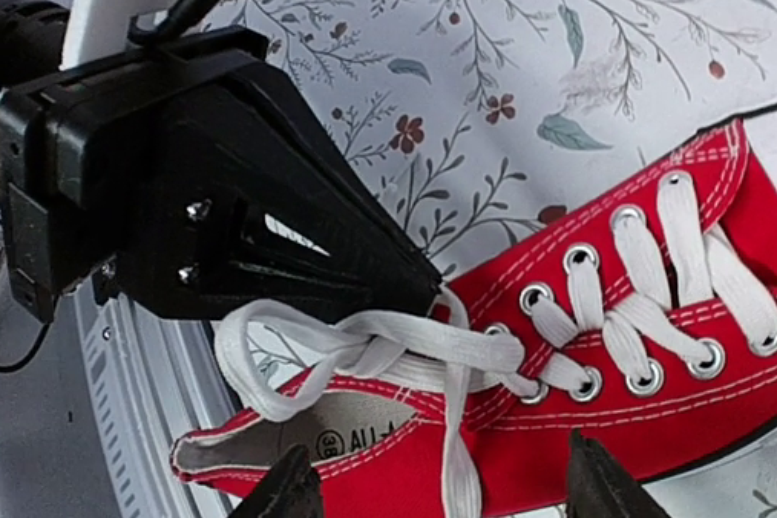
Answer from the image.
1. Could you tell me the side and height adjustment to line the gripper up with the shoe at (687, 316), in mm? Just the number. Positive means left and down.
[-60, -12]
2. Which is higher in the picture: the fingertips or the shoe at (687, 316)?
the shoe at (687, 316)
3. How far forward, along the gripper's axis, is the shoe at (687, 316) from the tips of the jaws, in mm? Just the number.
30
